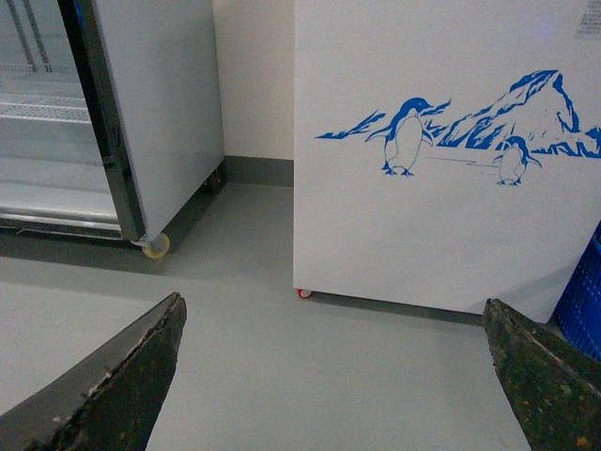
Question: camera to the point at (533, 168) distance pls
Options: 0.548 m | 0.290 m | 1.038 m
Answer: 0.548 m

Question: Could you estimate how far the point at (75, 381) is from the camera?
Options: 0.067 m | 0.105 m | 0.165 m
Answer: 0.067 m

Question: How far is the point at (466, 107) from me, looking through this camera?
Options: 1.070 m | 0.522 m | 2.193 m
Answer: 0.522 m

Question: Any idea how far the point at (466, 107) is from the point at (584, 366)?
Options: 0.523 m | 1.007 m
Answer: 0.523 m

Question: For this image, determine the depth of the point at (584, 366).
Options: 0.119 m | 0.072 m
Answer: 0.072 m

Question: How far are the point at (75, 381) and the point at (220, 193) from each other?
Options: 1.236 m | 2.023 m | 0.756 m | 0.462 m
Answer: 1.236 m

Question: which one is more distant the point at (220, 193) or the point at (305, 313)
Options: the point at (220, 193) | the point at (305, 313)
Answer: the point at (220, 193)

Question: Need depth of the point at (470, 162) from the camera.
Options: 0.562 m | 0.810 m
Answer: 0.562 m

